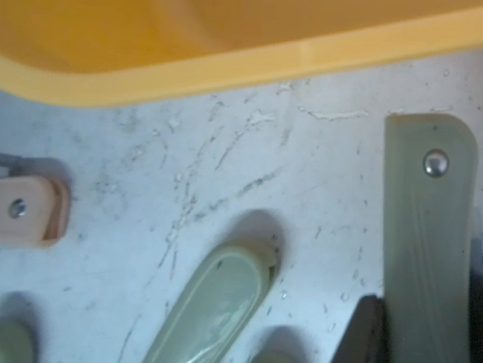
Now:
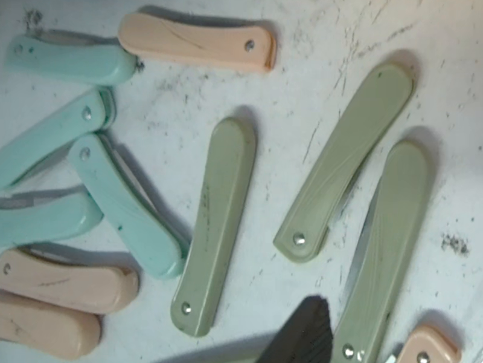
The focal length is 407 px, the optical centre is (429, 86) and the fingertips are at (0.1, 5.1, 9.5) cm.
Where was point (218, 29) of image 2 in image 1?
out of view
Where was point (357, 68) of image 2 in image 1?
[193, 236]
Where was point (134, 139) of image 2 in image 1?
out of view
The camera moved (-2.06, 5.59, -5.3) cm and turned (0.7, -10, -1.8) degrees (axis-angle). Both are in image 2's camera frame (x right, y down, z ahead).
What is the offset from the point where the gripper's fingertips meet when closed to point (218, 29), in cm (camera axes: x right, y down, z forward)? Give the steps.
Same point in image 1: out of view, so can't triangulate
Depth by eye: about 21.8 cm
Right of the camera: about -11.3 cm
Down from the camera: about -2.9 cm
From the fingertips = (right, down, depth) - fingertips = (-11.3, -2.9, 21.8) - (0.1, 5.1, 9.5) = (-11.4, -8.0, 12.3) cm
If I closed now, would that point be between the fingertips? no
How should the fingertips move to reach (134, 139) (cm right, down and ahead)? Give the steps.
Same point in image 1: out of view, so can't triangulate
Depth by eye: about 23.5 cm
Right of the camera: about -17.1 cm
Down from the camera: about 2.8 cm
From the fingertips = (right, down, depth) - fingertips = (-17.1, 2.8, 23.5) - (0.1, 5.1, 9.5) = (-17.2, -2.3, 14.0) cm
If I closed now, would that point be between the fingertips? no
